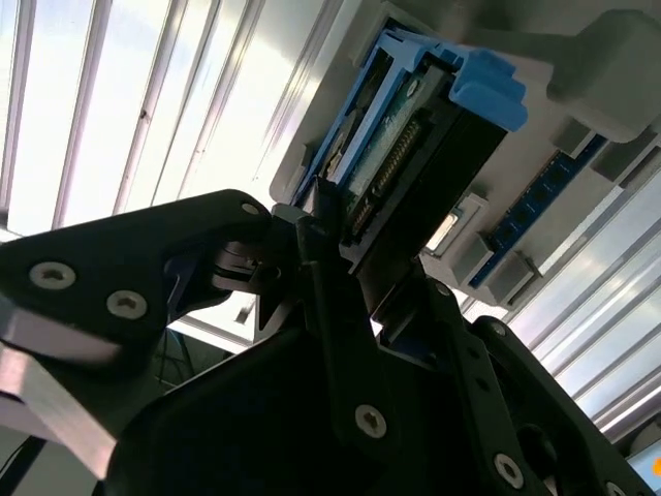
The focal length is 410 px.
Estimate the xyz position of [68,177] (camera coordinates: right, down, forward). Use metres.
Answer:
(-0.189, -0.050, 0.295)

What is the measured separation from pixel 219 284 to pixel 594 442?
0.092 m

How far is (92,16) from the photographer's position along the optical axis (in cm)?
24.2

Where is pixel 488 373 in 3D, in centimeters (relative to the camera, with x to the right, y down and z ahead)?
(3.5, 2.8, 8.9)

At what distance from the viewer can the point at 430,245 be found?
292 mm

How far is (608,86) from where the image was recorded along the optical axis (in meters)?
0.119

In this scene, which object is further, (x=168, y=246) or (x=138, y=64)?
(x=138, y=64)

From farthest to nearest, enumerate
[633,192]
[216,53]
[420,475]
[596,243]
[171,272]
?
[596,243]
[633,192]
[216,53]
[171,272]
[420,475]

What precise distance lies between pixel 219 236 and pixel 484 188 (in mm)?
230

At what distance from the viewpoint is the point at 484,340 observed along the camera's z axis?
11.4cm

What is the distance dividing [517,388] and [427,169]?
60mm

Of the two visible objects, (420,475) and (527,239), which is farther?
(527,239)

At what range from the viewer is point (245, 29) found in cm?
24.4

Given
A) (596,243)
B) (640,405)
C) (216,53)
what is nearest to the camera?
(216,53)

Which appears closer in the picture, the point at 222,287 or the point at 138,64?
the point at 222,287

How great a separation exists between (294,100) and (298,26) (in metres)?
0.043

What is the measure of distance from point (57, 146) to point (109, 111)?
0.163 ft

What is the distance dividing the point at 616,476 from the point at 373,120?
0.119m

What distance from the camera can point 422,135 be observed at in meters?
0.105

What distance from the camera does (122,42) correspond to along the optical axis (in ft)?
0.818

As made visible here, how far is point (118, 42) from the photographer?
0.818ft

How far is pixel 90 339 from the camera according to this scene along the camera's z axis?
61 millimetres

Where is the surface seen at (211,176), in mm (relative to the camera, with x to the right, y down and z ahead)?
(-84, -50, 292)
